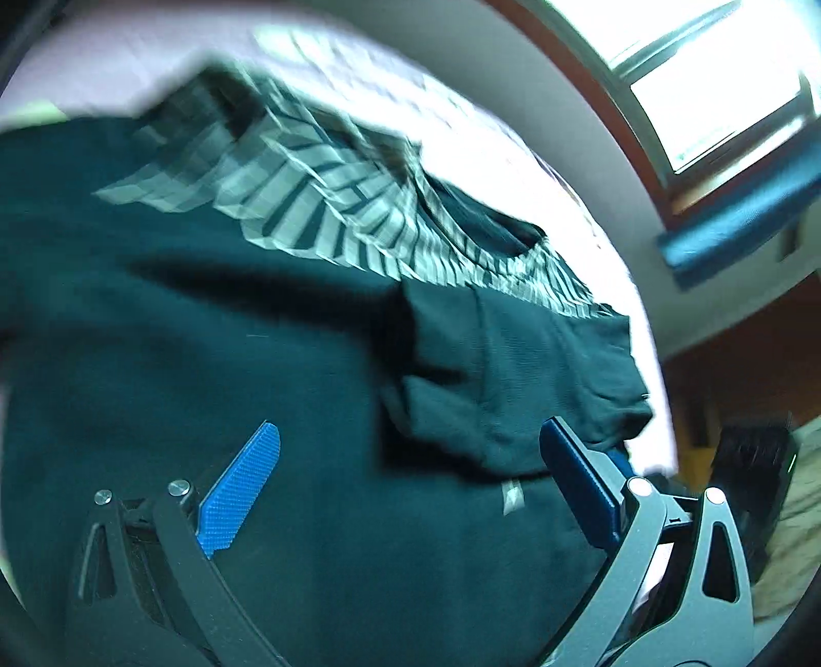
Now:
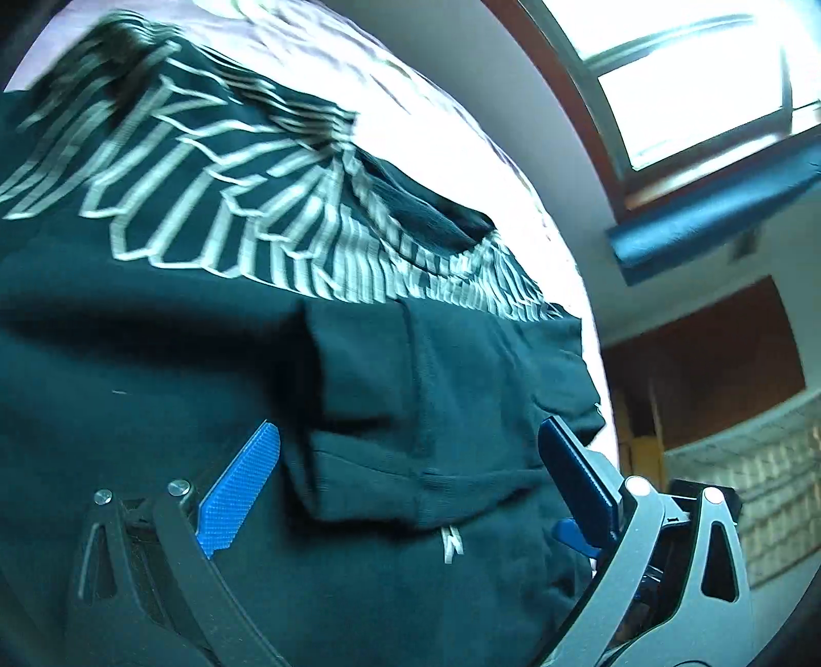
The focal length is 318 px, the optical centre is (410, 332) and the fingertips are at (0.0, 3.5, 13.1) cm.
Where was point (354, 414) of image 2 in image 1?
[438, 365]
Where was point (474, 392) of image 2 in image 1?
[531, 367]
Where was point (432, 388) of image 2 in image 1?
[497, 357]
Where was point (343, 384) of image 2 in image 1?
[430, 340]
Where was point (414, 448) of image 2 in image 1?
[482, 402]
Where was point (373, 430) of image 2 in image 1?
[450, 383]
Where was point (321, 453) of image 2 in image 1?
[413, 391]
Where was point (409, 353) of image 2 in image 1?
[478, 326]
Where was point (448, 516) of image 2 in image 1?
[510, 467]
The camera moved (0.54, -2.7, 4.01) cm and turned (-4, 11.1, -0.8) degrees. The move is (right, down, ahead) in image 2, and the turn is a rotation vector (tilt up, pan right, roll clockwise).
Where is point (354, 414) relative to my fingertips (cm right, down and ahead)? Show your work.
Match in image 1: (438, 365)
Lens distortion: small
Without the rotation = (438, 365) rotated by (4, -11.1, 0.8) degrees = (376, 343)
Disparity in y = 343 - 414 = -71 px
Pixels from centre = 343 - 332 = 11 px
Depth = (focal length * move down - pixels from centre * move ahead) / disparity = (318 * (-2.7) - 11 * 4.01) / (-71) = (-858.6 - 44.11) / (-71) = -902.71 / (-71) = 12.7 cm
Right of the camera = (x - centre x) * depth / focal length = (354 - 410) * 12.7 / 318 = -2.2 cm
Down from the camera = (y - centre y) * depth / focal length = (414 - 332) * 12.7 / 318 = 3.3 cm
From the fingertips = (right, down, depth) - fingertips = (-2.2, 3.3, 12.7) - (0.0, 3.5, 13.1) = (-2.2, -0.2, -0.4) cm
Would closing now pinch that exact spot? maybe
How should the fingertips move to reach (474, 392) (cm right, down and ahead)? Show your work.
Match in image 1: (531, 367)
Lens distortion: small
Without the rotation = (531, 367) rotated by (4, -11.1, 0.8) degrees = (464, 345)
Disparity in y = 345 - 392 = -47 px
Pixels from centre = 345 - 332 = 13 px
Depth = (focal length * move down - pixels from centre * move ahead) / disparity = (318 * (-2.7) - 13 * 4.01) / (-47) = (-858.6 - 52.13) / (-47) = -910.73 / (-47) = 19.4 cm
Right of the camera ~ 4.0 cm
Down from the camera ~ 3.8 cm
From the fingertips = (right, down, depth) - fingertips = (4.0, 3.8, 19.4) - (0.0, 3.5, 13.1) = (4.0, 0.3, 6.3) cm
Would closing now pinch that exact spot? no
